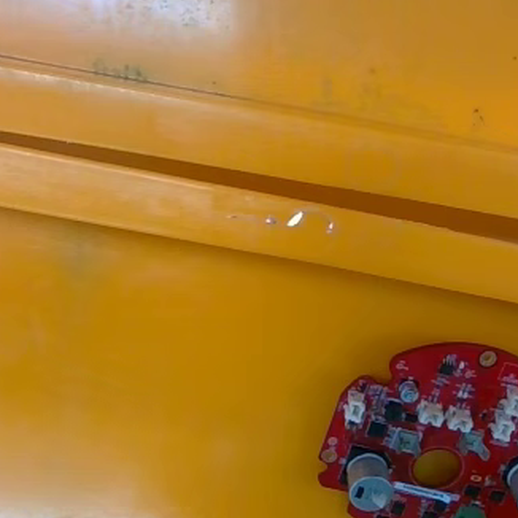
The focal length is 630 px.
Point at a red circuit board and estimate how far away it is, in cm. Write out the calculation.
Position in the image: (480, 380)
Endpoints: (338, 400), (507, 465)
Apparent size = sqrt((507 - 338)**2 + (465 - 400)**2) = 181 px
Physical size ~ 7.1 cm
Distance = focal length * physical size / apparent size = 630 * 7.1 / 181 = 24.7 cm
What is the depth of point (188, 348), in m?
0.232
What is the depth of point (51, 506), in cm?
25.0
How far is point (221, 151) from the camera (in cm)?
15.0
